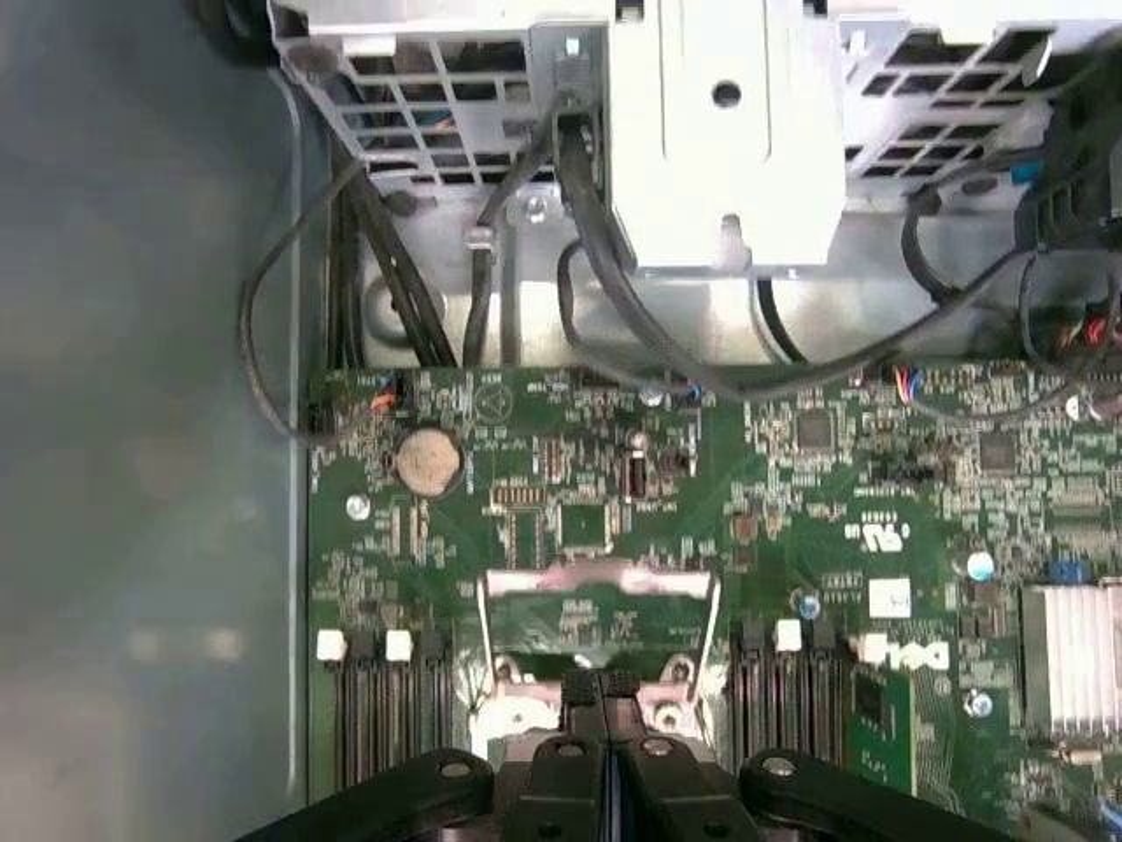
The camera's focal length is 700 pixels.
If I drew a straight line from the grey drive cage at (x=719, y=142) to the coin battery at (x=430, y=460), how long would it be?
12 cm.
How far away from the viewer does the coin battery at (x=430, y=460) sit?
22 cm.
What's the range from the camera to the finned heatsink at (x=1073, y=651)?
21 cm.
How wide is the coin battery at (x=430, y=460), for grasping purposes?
2 cm.
